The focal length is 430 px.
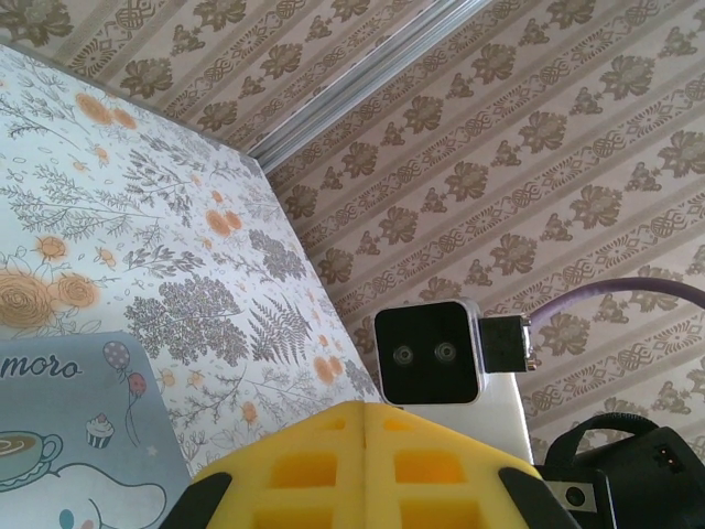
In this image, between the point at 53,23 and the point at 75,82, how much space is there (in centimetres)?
5.7

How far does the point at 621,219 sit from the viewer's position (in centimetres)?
62.0

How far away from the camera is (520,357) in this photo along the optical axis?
0.17m

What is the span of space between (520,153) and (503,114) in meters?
0.07

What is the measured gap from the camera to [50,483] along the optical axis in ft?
0.58

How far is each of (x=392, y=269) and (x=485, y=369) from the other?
1.859 feet

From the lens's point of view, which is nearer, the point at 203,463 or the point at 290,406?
the point at 203,463

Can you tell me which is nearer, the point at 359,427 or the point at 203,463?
the point at 359,427

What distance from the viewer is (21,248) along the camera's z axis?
1.002 ft

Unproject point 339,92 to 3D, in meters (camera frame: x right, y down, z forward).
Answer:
(-0.029, -0.310, 0.765)

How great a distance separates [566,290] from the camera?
642 millimetres

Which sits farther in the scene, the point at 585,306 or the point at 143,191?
the point at 585,306

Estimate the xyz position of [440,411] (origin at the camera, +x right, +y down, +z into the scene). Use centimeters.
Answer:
(3.5, 6.1, 17.9)

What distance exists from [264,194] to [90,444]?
1.872 feet

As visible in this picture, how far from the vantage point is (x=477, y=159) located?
2.291 ft

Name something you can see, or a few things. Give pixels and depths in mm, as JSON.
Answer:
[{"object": "cartoon tin", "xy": [66, 442], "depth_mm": 191}]

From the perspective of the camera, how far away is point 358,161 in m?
0.77

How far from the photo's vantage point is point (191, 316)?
418 mm
